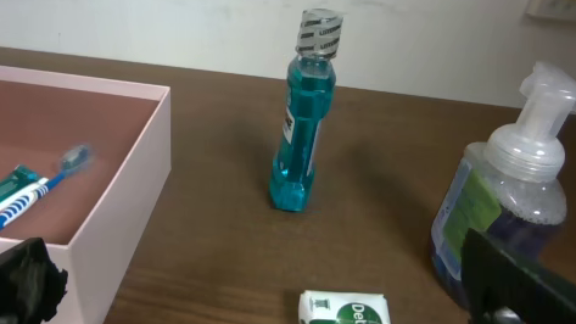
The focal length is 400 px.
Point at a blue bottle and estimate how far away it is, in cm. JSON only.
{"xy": [309, 72], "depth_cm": 29.9}
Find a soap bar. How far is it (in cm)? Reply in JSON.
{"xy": [334, 312], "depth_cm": 24.1}
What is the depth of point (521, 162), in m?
0.250
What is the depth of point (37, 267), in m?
0.082
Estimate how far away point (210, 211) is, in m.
0.354
